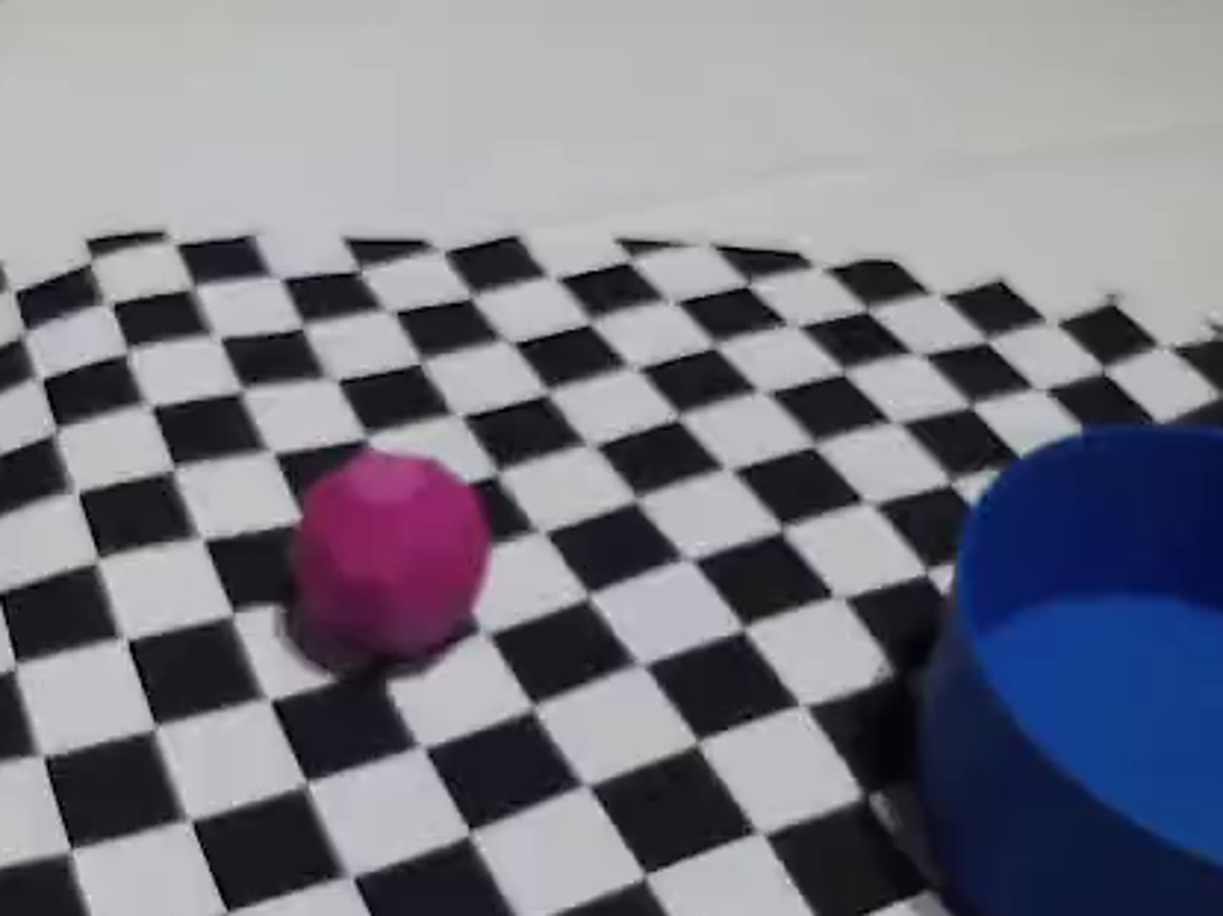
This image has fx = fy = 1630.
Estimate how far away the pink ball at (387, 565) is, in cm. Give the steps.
Real size ≈ 3.2 cm
Edge pixels: (365, 646), (416, 459)
Apparent size = √((416 - 365)² + (646 - 459)²) = 194 px
Distance from the camera = focal length × real size / apparent size = 1630 × 3.2 / 194 = 26.9 cm
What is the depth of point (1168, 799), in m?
0.257
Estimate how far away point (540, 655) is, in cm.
27.9
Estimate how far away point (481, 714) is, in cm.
27.0
